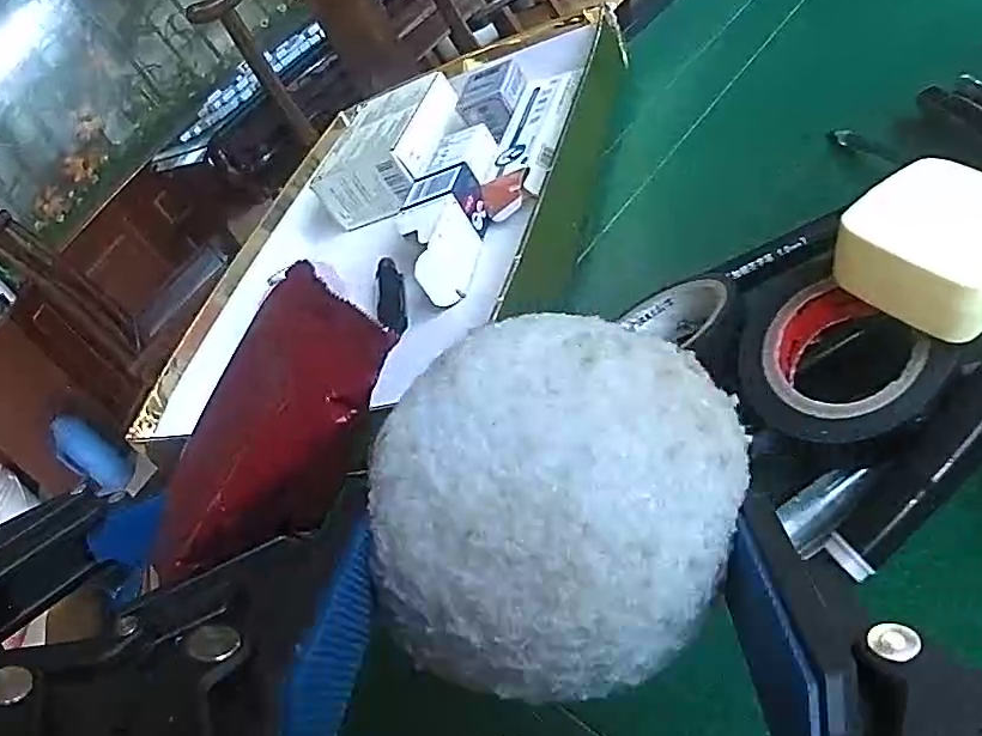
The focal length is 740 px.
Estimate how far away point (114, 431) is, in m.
2.445
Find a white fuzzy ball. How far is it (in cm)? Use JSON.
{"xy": [557, 503], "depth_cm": 9.5}
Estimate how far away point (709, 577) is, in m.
0.100
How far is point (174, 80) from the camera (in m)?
2.717
